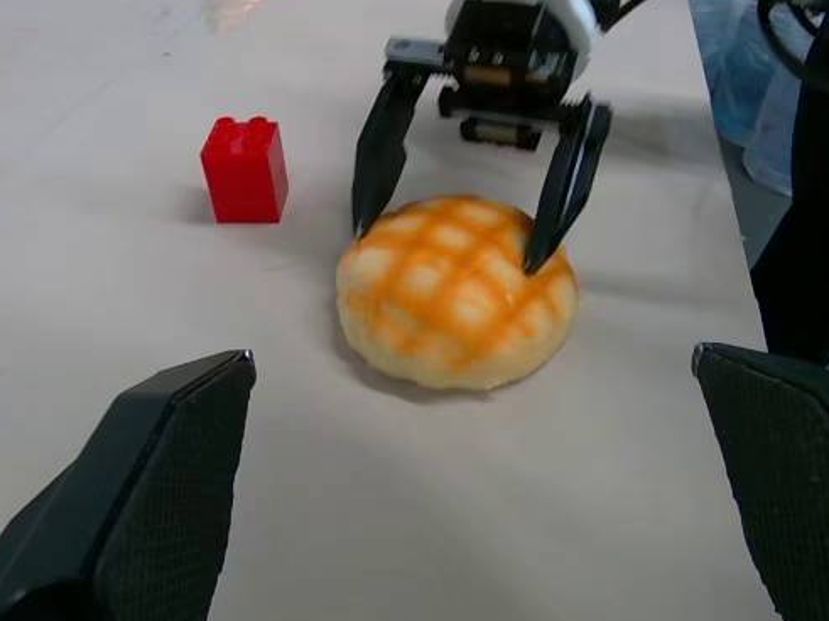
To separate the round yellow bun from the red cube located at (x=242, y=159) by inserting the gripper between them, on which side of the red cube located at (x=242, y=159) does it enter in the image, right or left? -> Right
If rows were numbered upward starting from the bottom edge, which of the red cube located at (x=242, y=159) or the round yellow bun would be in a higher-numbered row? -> The red cube
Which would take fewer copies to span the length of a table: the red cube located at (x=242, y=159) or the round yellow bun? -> The round yellow bun
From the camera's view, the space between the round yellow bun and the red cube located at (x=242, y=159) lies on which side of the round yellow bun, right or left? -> Left
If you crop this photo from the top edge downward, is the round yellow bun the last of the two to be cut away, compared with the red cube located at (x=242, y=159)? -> Yes
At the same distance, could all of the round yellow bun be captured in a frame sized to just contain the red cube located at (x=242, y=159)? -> No
